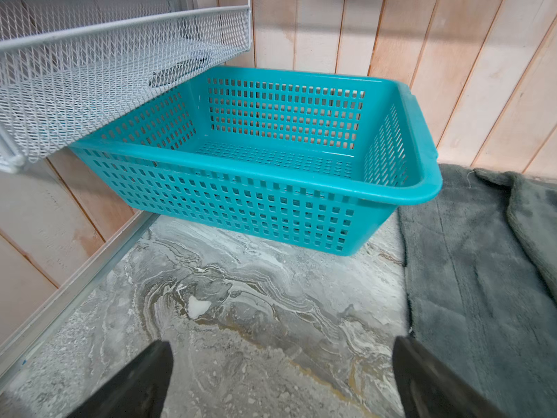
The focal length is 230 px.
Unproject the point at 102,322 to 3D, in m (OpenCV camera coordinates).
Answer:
(-0.143, 0.087, 0.194)

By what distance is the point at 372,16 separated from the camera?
0.32m

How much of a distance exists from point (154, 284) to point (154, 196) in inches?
3.15

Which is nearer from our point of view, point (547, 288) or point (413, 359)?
point (413, 359)

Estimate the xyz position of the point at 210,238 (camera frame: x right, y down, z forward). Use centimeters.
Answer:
(-7.2, 3.0, 25.3)

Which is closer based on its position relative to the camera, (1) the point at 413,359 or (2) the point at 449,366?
(1) the point at 413,359

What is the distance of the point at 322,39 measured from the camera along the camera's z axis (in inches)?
14.04

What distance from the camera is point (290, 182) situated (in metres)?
0.16

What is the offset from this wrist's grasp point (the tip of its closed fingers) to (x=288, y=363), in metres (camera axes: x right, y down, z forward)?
(0.005, 0.054, 0.074)

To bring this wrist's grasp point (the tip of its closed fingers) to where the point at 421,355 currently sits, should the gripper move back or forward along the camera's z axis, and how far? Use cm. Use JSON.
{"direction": "back", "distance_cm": 1.8}

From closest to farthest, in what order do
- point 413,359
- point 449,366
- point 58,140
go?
1. point 413,359
2. point 58,140
3. point 449,366

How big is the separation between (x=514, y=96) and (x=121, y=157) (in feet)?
1.63

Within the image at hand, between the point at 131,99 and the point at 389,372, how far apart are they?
0.26 meters

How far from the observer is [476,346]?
16.9cm

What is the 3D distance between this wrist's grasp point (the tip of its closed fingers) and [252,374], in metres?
0.09

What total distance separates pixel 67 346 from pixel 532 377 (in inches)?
13.26

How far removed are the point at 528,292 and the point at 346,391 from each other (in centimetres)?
18.3

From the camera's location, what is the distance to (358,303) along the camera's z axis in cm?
19.9

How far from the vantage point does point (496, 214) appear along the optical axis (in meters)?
0.27

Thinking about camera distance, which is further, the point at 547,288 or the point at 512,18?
the point at 512,18

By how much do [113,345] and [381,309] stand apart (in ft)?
0.70

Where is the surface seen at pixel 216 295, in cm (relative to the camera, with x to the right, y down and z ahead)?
(-5.4, 7.2, 20.8)

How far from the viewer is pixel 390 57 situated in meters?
0.34

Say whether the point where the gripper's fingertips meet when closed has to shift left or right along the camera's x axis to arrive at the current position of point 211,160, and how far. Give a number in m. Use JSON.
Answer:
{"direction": "left", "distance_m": 0.052}

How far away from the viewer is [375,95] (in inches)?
12.74

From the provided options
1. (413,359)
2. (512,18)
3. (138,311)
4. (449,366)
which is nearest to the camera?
(413,359)

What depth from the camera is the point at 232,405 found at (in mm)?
153
